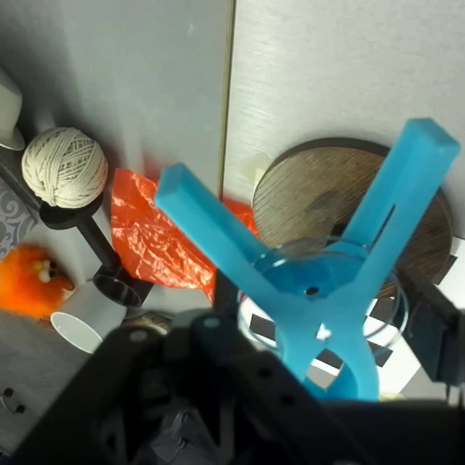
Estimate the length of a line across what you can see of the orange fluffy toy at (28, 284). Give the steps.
Real span ≈ 10.0 cm
Opposite edges: (4, 310), (52, 259)
Span in pixels = sqrt((52 - 4)^2 + (310 - 259)^2) = 70 px
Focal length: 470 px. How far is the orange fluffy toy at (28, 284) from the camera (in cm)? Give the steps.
Distance = focal length * real span / span in pixels = 470 * 10.0 / 70 = 67.1 cm
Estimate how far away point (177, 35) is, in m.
0.359
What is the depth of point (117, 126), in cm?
44.3
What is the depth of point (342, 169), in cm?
36.1
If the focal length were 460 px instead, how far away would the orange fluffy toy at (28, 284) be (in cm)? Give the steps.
Distance = focal length * real span / span in pixels = 460 * 10.0 / 70 = 65.7 cm
